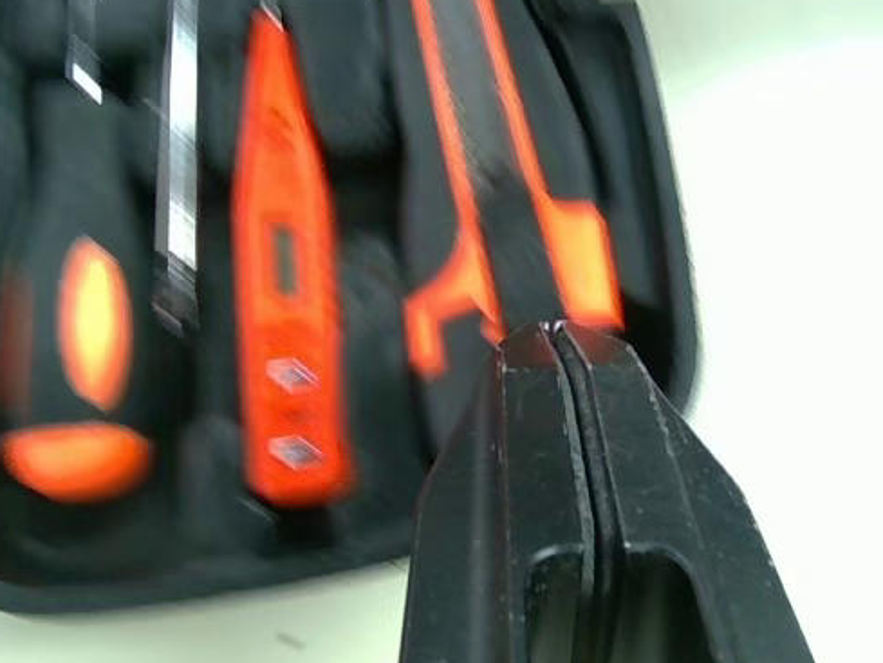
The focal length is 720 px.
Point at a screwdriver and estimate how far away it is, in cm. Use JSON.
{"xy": [300, 463], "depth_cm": 12.4}
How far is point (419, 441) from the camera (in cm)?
12.8
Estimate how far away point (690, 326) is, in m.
0.129
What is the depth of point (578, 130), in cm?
14.4
